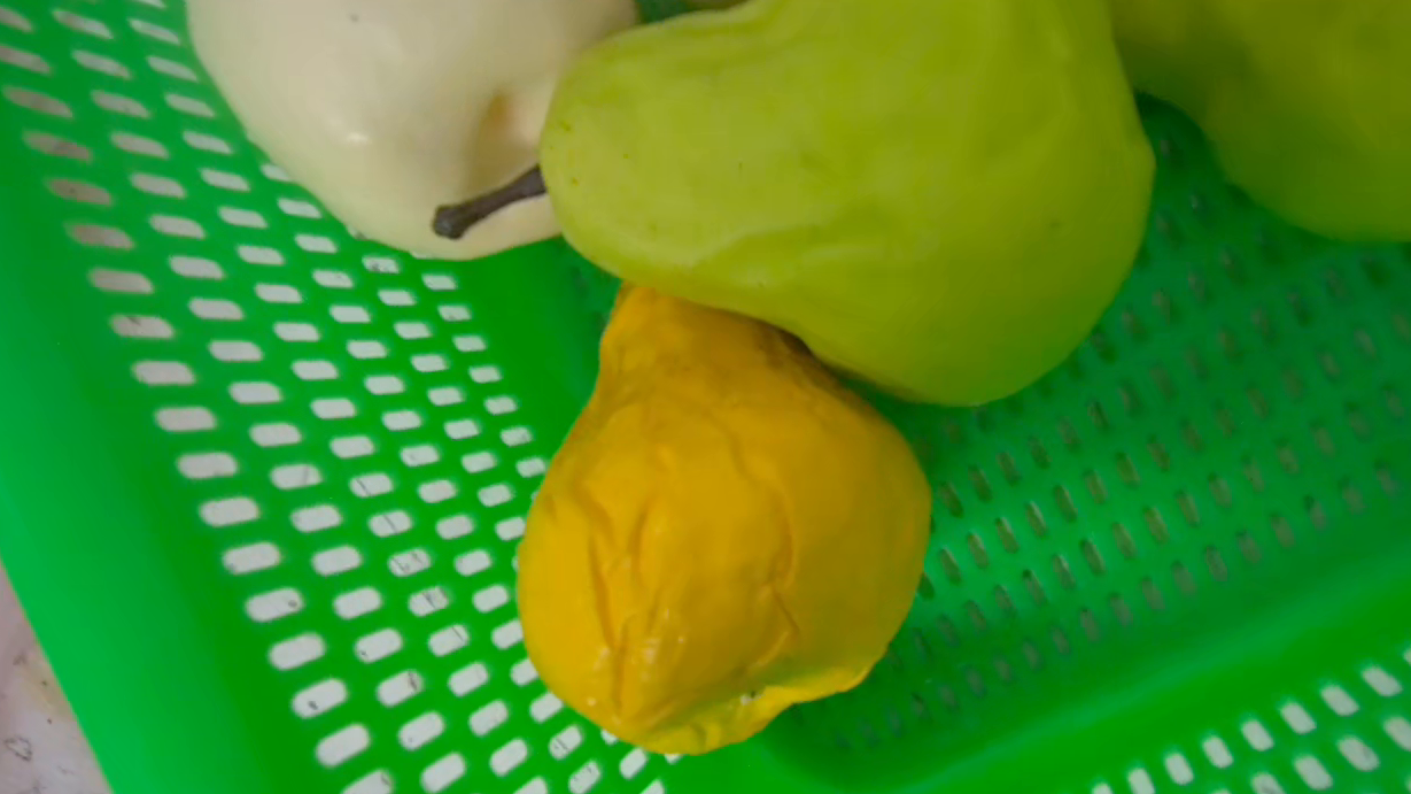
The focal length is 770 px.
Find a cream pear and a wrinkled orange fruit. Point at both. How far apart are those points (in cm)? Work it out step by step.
Cream pear: pixel (382, 24), depth ≈ 11.1 cm
Wrinkled orange fruit: pixel (716, 534), depth ≈ 10.8 cm
Difference across the image ≈ 8.4 cm
Depth difference = 11.1 − 10.8 = 0.3 cm
Distance = √(difference across the image² + depth difference²) = √(8.4² + 0.3²) = 8.4 cm
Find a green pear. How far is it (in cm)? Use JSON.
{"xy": [870, 151], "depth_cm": 10.1}
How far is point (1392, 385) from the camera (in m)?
0.145
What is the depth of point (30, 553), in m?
0.099
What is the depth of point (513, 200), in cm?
12.3
